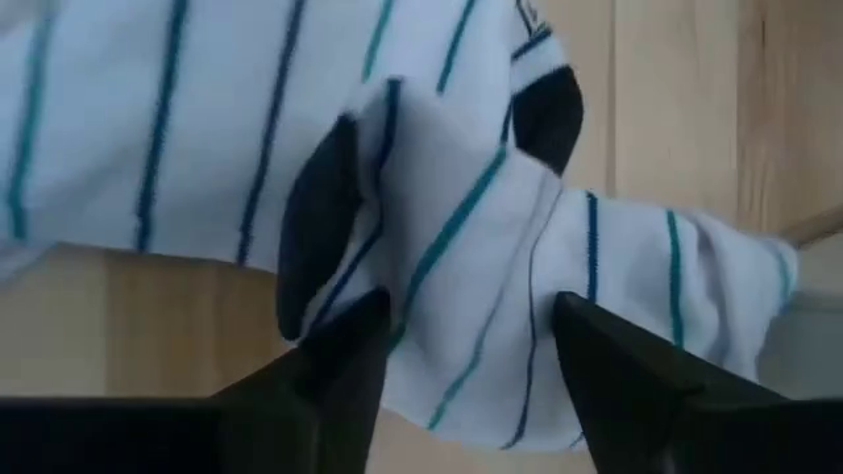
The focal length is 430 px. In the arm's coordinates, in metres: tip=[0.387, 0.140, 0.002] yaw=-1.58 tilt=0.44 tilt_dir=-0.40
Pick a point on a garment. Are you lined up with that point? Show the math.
Garment: at (241, 166)
Where the gripper would land: (468, 312)
Gap right in the image ≈ -0.052 m
Gap up in the image ≈ 0.033 m
Image right, in the arm's axes = (cos(yaw), sin(yaw)) = (cos(-1.58), sin(-1.58)) = (-0.009, -1.000)
Image up, in the arm's axes = (-sin(yaw), cos(yaw)) = (1.000, -0.009)
Move = gap right * image right + gap up * image up = -0.052 * (-0.009, -1.000) + 0.033 * (1.000, -0.009) = (0.033, 0.052) m
Target = tip + move = (0.387, 0.140) + (0.033, 0.052) = (0.420, 0.192) m
Length of the move = sqrt(0.033^2 + 0.052^2) = 0.062 m
Lined up (within 0.02 m)? 0.062 >= 0.02, so no
